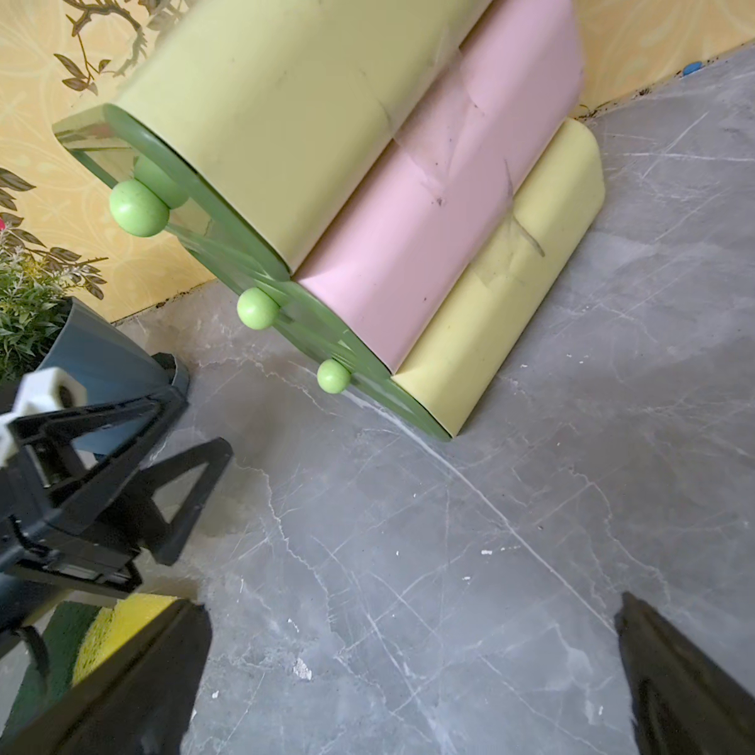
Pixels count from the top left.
What's the left/right, up/down, in/out move that gets the jaws onto the round light green knob seen at 136,208? Tell me briefly. Roughly 0.123 m left, 0.067 m up and 0.144 m forward.
